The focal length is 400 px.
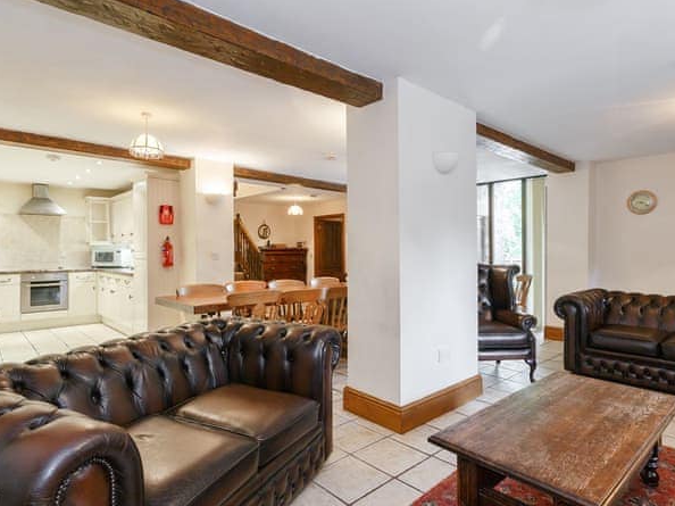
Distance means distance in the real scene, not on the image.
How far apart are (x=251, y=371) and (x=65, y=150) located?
376cm

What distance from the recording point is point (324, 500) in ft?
6.83

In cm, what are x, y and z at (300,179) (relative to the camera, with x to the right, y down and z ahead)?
(-63, -125, 682)

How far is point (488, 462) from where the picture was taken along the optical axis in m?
1.56

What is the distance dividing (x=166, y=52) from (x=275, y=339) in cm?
192

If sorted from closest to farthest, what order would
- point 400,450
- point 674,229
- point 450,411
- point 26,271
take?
point 400,450, point 450,411, point 674,229, point 26,271

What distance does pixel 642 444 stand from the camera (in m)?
1.68

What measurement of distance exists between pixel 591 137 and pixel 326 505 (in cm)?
438

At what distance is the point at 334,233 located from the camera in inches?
400

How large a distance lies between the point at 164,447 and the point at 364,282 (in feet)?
5.94

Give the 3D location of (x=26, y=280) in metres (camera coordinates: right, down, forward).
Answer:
(-5.14, 0.45, 6.69)

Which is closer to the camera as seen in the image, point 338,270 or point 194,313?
point 194,313

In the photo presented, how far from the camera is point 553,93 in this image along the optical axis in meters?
3.11

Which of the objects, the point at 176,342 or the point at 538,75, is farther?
the point at 538,75

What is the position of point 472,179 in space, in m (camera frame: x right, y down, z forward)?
(1.16, -0.63, 3.45)

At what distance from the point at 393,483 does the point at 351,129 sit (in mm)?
2426

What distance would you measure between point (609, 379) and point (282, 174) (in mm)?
5039

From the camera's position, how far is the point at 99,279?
7351 mm

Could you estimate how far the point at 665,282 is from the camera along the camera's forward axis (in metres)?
5.13

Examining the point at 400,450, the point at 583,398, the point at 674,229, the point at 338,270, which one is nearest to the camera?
the point at 583,398

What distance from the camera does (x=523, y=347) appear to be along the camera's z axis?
3853mm

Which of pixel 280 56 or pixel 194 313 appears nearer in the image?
pixel 280 56

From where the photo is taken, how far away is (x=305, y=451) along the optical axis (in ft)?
6.81
